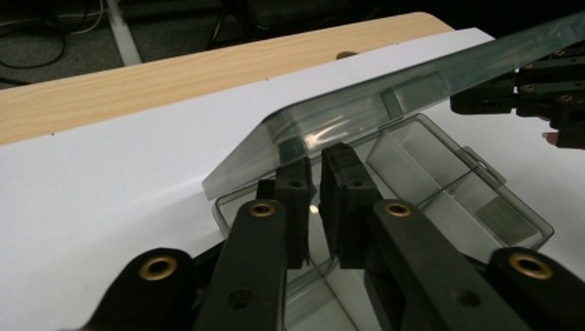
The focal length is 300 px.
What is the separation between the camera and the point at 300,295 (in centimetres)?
19.4

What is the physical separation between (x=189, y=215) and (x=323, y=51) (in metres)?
0.30

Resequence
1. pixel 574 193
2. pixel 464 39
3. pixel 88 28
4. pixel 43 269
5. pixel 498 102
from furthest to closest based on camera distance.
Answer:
pixel 88 28 > pixel 464 39 > pixel 574 193 > pixel 498 102 > pixel 43 269

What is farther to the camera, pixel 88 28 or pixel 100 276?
pixel 88 28

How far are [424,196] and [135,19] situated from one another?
5.431 ft

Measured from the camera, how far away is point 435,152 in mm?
252

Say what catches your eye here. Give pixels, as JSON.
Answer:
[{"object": "hinged lid", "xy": [387, 104]}]

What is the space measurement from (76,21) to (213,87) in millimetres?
1454

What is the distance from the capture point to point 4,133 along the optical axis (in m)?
0.26

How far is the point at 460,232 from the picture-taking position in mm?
213

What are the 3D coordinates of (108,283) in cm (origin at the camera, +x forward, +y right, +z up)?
(18.2, -11.3, -7.2)

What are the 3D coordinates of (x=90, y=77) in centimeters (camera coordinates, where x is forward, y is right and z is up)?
(31.3, -21.3, 9.3)

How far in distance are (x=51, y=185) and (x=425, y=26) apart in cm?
55.5

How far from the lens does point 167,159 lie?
0.24 metres

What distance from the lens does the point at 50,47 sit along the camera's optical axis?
3.983 feet

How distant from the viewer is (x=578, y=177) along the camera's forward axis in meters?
0.31

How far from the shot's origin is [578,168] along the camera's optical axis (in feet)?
1.03
